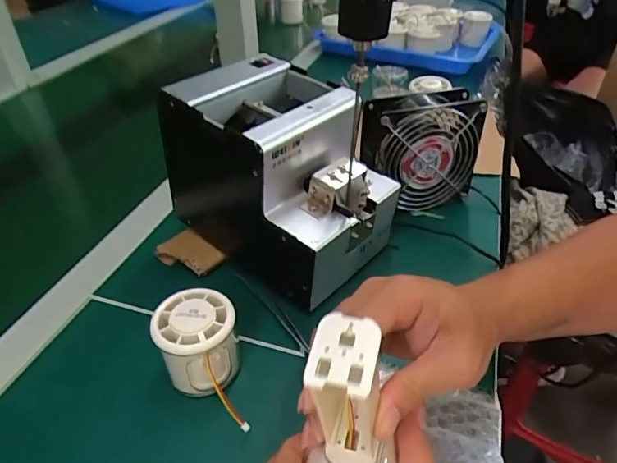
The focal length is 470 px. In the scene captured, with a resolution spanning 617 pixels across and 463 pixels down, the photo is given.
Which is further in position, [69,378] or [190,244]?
[190,244]

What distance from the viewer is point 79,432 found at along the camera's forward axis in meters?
0.357

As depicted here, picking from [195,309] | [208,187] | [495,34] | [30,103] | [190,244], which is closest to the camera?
[195,309]

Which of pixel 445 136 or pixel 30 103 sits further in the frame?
pixel 30 103

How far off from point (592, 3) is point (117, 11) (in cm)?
160.1

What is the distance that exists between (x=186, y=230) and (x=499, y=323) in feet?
1.001

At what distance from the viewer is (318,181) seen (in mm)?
385

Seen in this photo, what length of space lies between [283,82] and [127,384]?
0.295m

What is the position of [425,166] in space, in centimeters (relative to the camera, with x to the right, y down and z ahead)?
(12.2, -6.8, 49.1)

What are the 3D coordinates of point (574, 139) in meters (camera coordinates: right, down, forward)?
(0.514, -0.178, 0.906)

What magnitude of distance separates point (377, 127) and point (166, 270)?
0.256 m

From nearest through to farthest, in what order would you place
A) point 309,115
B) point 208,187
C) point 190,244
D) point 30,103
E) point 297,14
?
point 309,115 < point 190,244 < point 208,187 < point 30,103 < point 297,14

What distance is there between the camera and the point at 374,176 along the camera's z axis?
426 mm

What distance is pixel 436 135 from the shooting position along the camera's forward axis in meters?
0.473

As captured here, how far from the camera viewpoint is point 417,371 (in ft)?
0.816

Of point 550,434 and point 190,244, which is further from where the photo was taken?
point 550,434

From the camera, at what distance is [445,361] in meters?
0.254

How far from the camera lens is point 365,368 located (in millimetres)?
182

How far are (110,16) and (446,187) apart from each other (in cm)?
103.8

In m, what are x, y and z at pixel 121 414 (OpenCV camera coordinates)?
(-0.144, 0.141, 0.362)

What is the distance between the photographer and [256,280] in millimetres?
429

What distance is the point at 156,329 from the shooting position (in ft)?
1.058

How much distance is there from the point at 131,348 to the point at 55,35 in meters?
1.053
